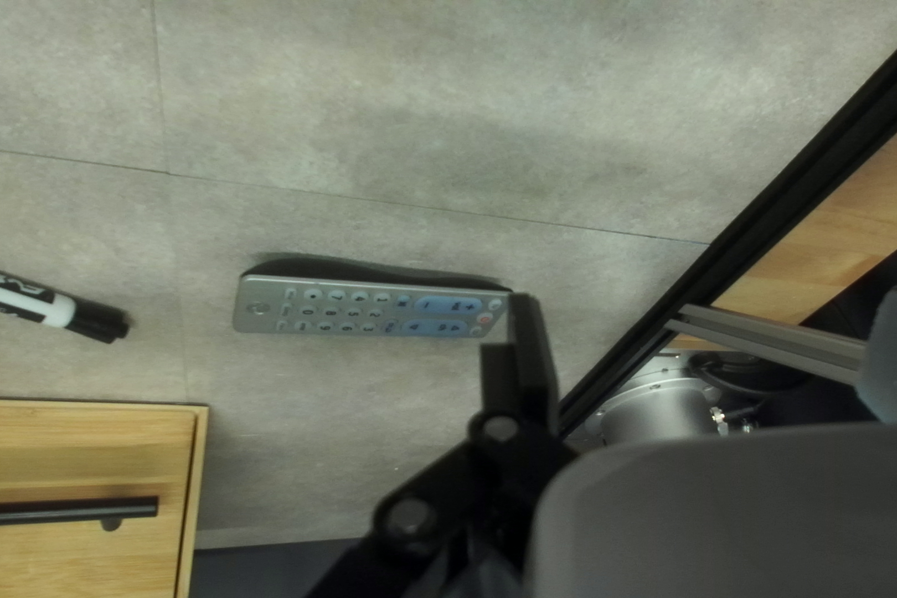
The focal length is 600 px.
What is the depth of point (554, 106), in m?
0.263
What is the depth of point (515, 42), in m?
0.235
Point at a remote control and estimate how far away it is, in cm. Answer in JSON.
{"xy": [304, 295], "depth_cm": 30.3}
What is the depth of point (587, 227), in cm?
33.6
